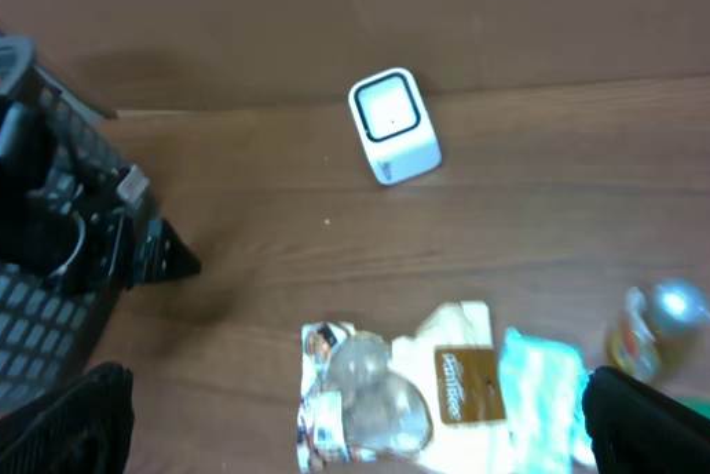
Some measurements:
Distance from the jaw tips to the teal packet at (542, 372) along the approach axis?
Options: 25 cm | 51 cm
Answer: 25 cm
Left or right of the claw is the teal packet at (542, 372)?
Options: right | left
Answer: right
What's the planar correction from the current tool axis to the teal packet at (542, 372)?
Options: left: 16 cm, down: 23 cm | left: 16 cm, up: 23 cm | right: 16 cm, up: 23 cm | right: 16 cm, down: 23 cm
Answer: right: 16 cm, down: 23 cm
